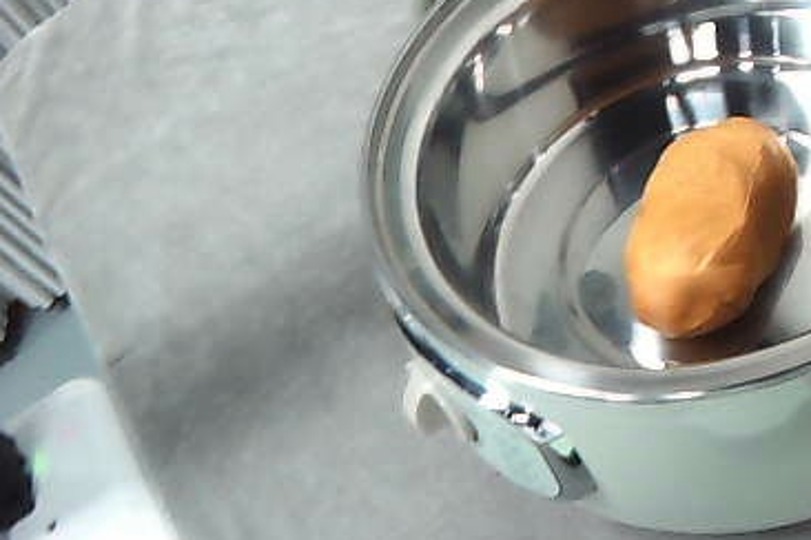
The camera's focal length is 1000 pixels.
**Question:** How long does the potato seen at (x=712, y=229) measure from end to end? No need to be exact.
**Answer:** 9 centimeters.

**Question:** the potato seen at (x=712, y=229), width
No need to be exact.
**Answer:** 6 centimeters.

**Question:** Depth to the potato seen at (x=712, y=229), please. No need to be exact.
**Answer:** 37 centimeters.

